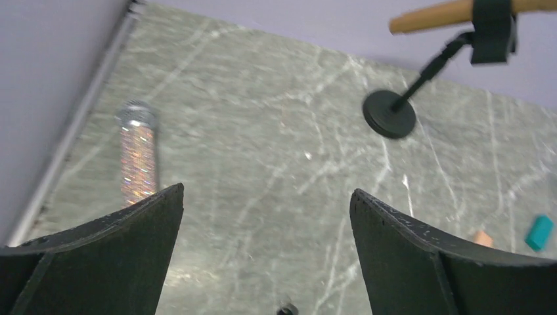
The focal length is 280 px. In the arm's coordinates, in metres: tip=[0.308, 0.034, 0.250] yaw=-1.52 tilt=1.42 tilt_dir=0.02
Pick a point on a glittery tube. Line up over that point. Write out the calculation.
Glittery tube: pixel (136, 117)
Going straight down, the gripper lands at: (223, 268)
Error right in the picture ≈ -0.137 m
Error up in the picture ≈ 0.171 m
Picture right, in the arm's axes = (cos(yaw), sin(yaw)) = (cos(-1.52), sin(-1.52)) = (0.051, -0.999)
Picture up, in the arm's axes = (-sin(yaw), cos(yaw)) = (0.999, 0.051)
Move = error right × picture right + error up × picture up = -0.137 × (0.051, -0.999) + 0.171 × (0.999, 0.051) = (0.164, 0.146) m
New position = tip + move = (0.308, 0.034) + (0.164, 0.146) = (0.472, 0.180) m
Length of the move = √(0.164² + 0.146²) = 0.220 m
Lined up to begin with (within 0.02 m)? 0.220 ≥ 0.02, so no
